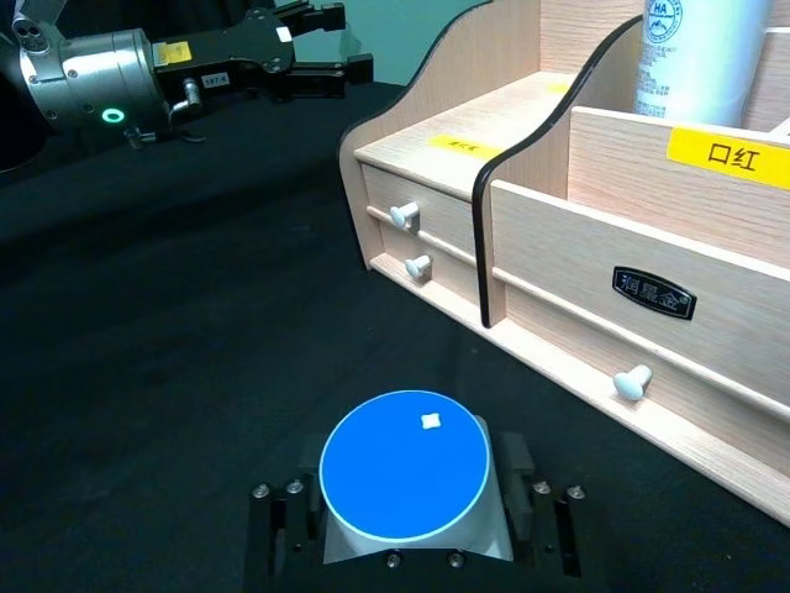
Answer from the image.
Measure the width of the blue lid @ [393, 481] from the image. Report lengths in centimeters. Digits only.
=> 4.7
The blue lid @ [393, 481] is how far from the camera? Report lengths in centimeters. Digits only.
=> 12.9
